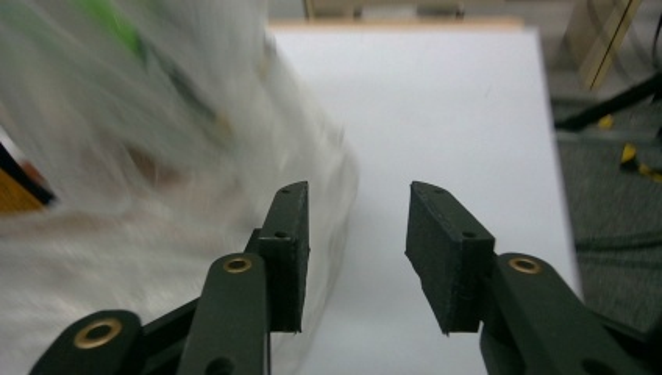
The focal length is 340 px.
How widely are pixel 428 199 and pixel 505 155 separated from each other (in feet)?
0.613

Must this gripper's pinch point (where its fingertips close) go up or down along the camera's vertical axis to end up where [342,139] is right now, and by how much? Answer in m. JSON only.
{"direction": "up", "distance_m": 0.046}

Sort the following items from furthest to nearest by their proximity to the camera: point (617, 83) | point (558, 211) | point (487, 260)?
point (617, 83), point (558, 211), point (487, 260)

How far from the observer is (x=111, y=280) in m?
0.200

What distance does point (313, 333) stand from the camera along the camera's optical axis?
0.168 m

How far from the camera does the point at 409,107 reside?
306 mm

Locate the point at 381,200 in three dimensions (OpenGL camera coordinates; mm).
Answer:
(34, -9, -228)

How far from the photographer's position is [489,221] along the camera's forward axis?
204mm

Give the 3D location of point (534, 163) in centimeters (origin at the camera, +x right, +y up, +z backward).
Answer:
(14.3, 1.7, -23.6)

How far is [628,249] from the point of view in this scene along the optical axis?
0.921 m

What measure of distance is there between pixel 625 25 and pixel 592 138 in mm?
419

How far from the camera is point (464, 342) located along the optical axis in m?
0.157

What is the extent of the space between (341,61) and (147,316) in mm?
320

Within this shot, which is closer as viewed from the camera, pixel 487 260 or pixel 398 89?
pixel 487 260

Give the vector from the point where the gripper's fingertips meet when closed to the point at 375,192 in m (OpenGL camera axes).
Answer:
(0.022, 0.003, -0.122)

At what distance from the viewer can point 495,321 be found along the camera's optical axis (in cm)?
6.8

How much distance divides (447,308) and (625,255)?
1147 millimetres

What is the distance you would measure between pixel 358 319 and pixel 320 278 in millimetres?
30

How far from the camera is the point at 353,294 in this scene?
0.594 ft

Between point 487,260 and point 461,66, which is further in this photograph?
point 461,66

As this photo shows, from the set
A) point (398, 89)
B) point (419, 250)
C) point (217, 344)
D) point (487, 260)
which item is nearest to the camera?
point (217, 344)

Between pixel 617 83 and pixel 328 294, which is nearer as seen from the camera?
pixel 328 294

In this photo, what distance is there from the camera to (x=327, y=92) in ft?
1.128

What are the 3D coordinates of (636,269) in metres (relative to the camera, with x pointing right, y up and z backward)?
(0.798, -0.215, -0.880)

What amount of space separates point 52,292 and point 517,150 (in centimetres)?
31.5

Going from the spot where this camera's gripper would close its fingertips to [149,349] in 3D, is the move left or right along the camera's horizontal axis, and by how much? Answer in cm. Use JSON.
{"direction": "left", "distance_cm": 4.2}

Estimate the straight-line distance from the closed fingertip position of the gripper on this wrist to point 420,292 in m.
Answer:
0.089
